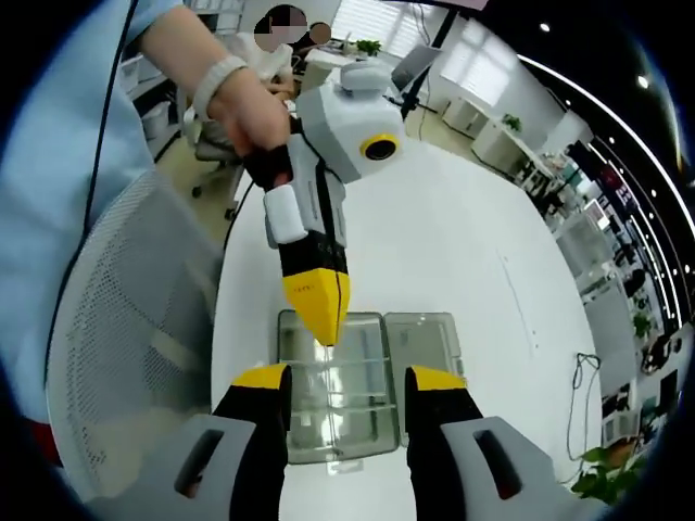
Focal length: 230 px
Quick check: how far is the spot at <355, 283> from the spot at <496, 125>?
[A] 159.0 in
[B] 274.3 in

A

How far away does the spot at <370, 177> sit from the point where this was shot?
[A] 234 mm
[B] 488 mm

B

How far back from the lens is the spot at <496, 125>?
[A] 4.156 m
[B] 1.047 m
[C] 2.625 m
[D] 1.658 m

C

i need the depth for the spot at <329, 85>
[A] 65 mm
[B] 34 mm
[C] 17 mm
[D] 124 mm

D

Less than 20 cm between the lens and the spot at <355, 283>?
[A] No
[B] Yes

A

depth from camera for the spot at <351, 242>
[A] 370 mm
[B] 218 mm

A

